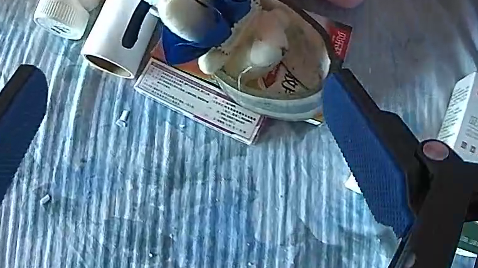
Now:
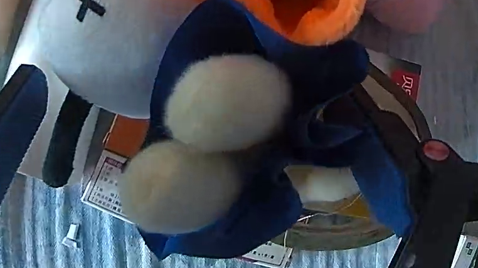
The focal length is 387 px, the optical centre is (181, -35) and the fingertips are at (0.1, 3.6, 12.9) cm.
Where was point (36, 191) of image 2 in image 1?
[105, 89]
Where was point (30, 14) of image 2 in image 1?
out of view
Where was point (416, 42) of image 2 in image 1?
[350, 13]
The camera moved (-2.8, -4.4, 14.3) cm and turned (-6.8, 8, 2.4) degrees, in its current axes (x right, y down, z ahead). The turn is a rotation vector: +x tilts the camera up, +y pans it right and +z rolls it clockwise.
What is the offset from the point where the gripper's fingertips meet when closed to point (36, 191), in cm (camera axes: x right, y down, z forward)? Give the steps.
Match in image 1: (105, 89)
Lens distortion: too large to triangulate
Estimated depth ≈ 16.2 cm
Right of the camera ≈ -7.3 cm
Down from the camera ≈ 11.5 cm
Offset = (right, down, depth) - fingertips = (-7.3, 11.5, 16.2) - (0.1, 3.6, 12.9) = (-7.4, 7.9, 3.3) cm
Between the fingers? no
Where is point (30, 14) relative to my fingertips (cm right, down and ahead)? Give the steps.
Match in image 1: out of view, so can't triangulate
Estimated depth ≈ 16.4 cm
Right of the camera ≈ -6.8 cm
Down from the camera ≈ 2.2 cm
Offset = (right, down, depth) - fingertips = (-6.8, 2.2, 16.4) - (0.1, 3.6, 12.9) = (-6.9, -1.4, 3.5) cm
Between the fingers? no
